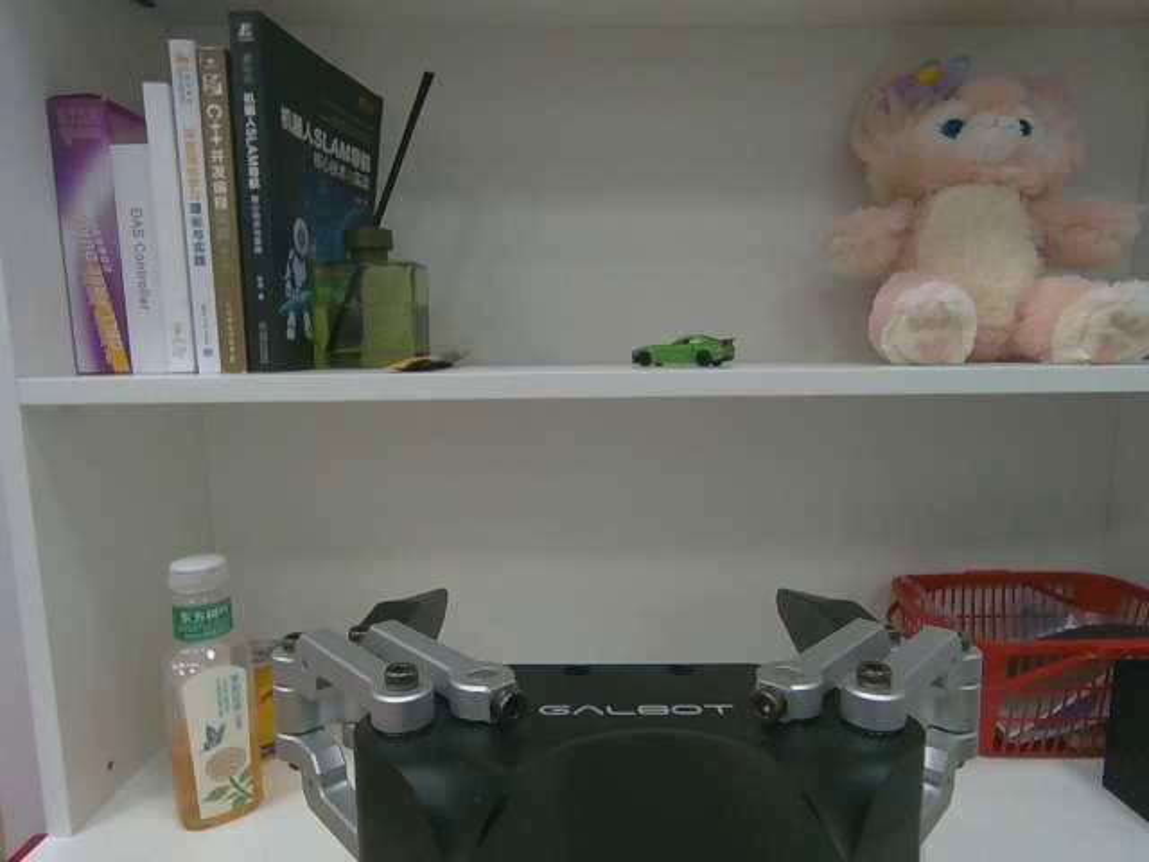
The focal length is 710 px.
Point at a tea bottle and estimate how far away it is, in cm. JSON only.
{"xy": [210, 695], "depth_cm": 52.3}
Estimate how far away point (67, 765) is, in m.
0.52
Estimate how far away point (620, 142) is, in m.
0.69
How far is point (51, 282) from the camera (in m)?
0.51
